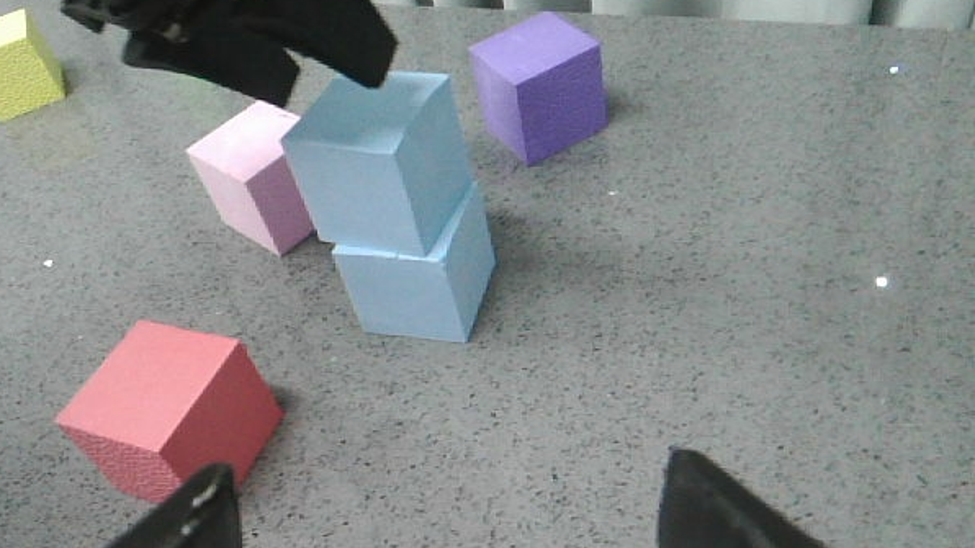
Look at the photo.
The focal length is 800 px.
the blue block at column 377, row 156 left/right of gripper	left
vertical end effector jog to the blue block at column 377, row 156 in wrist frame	up by 0.7 centimetres
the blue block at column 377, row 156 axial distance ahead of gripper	24.1 centimetres
